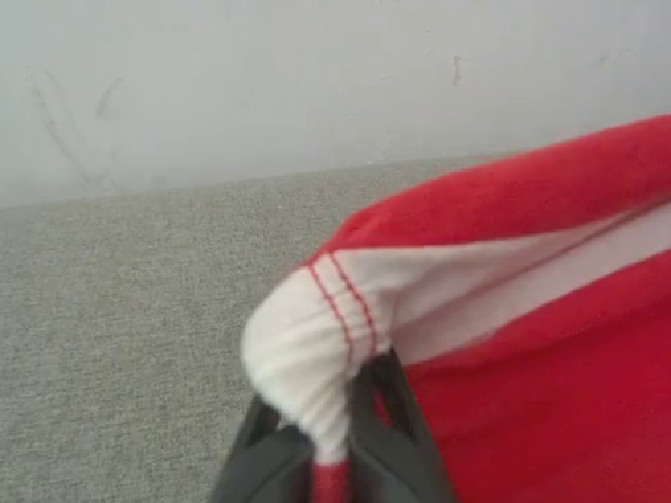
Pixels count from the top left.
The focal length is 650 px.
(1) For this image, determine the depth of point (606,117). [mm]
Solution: 492
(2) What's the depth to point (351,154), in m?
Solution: 0.478
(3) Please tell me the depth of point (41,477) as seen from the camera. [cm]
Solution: 18.2
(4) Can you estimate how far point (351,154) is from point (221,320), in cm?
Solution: 27.3
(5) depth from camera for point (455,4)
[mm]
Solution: 414
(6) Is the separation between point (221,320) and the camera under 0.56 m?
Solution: Yep
